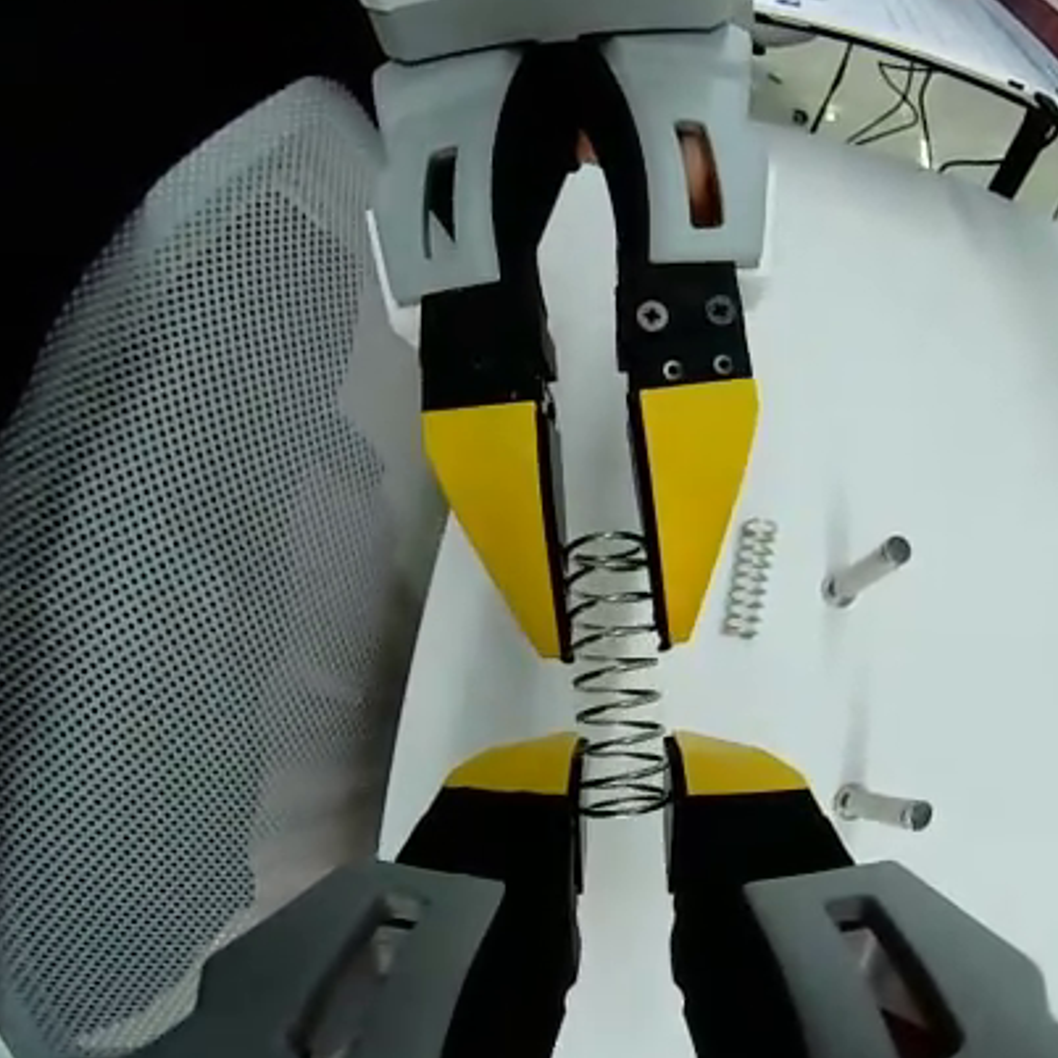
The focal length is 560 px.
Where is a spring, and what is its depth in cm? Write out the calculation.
Location: (756, 538)
Edge pixels: (738, 635), (761, 518)
Span in pixels = sqrt((761 - 738)^2 + (635 - 518)^2) = 119 px
Physical span: about 5.4 cm
Depth = focal length * physical span / span in pixels = 560 * 5.4 / 119 = 25.4 cm
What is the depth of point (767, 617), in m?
0.233
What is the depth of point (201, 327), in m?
0.150
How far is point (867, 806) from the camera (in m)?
0.176
